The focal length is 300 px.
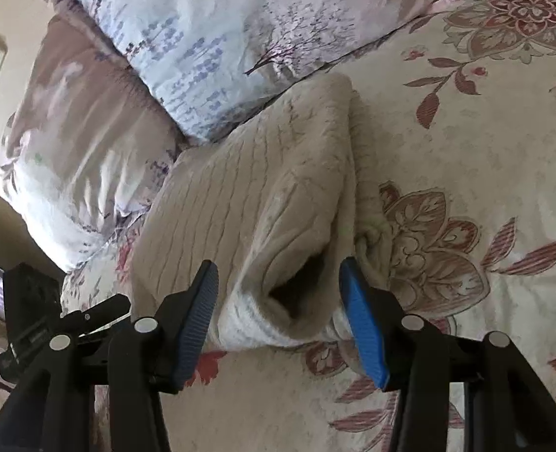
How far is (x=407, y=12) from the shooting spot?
24.6cm

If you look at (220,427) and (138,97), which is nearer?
(220,427)

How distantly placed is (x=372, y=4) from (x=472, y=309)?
290mm

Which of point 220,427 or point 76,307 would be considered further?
point 76,307

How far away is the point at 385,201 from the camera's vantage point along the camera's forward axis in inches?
7.75

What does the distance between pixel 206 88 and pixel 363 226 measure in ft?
0.889

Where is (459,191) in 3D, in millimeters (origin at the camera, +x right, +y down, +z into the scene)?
(111, -18, 161)

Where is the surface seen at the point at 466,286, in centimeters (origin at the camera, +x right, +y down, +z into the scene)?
(9.8, 3.5, 13.5)

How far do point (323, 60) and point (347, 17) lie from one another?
0.212 feet

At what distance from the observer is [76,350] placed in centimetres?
6.9

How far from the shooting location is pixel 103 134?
385mm

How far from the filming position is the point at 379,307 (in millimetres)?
88

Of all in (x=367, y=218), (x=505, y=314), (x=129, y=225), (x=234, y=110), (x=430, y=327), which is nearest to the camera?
(x=430, y=327)

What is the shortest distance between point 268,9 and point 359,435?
0.362 m

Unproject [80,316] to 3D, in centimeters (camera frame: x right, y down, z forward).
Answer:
(-18.7, 9.3, 23.7)

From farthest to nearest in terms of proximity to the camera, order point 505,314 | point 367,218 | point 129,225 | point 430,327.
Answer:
1. point 129,225
2. point 367,218
3. point 505,314
4. point 430,327

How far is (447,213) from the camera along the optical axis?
0.161m

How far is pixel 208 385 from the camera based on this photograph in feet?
0.694

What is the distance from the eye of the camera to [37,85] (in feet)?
1.055

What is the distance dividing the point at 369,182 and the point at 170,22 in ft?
0.936

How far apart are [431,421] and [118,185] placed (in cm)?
48.0

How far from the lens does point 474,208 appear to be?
0.491ft

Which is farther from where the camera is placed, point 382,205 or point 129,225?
point 129,225
